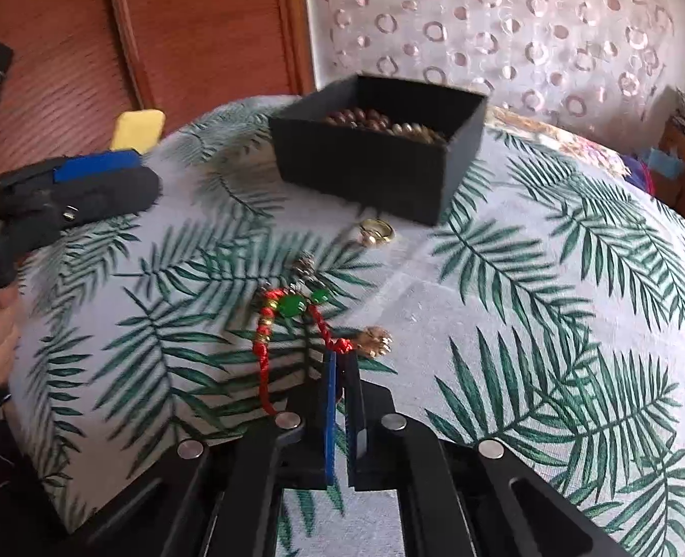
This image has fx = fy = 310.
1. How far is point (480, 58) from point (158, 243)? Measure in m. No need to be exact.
2.07 metres
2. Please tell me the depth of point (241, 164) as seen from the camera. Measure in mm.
267 millimetres
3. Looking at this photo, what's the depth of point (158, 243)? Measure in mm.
204 millimetres
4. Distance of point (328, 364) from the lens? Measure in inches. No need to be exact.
4 inches
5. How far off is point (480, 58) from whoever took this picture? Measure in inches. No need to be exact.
56 inches
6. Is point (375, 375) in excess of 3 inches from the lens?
yes
